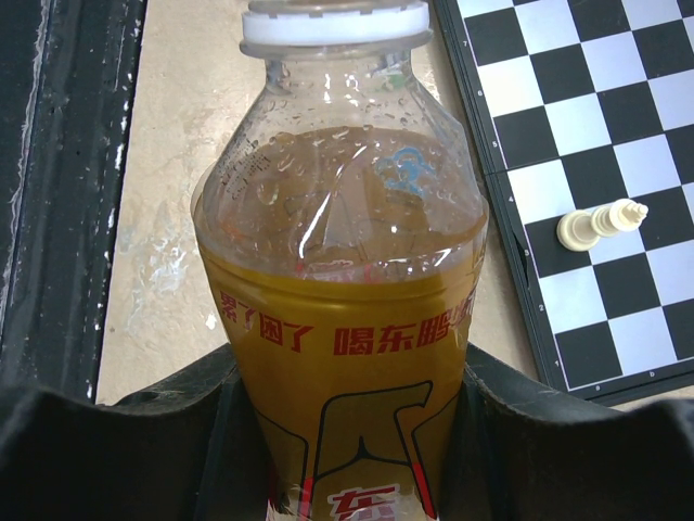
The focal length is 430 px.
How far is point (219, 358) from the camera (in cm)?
9.7
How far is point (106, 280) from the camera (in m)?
0.283
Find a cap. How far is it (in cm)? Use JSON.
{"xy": [299, 22], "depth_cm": 5.9}
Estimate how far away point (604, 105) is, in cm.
27.5
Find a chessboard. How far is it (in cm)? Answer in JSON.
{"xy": [577, 87], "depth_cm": 27.6}
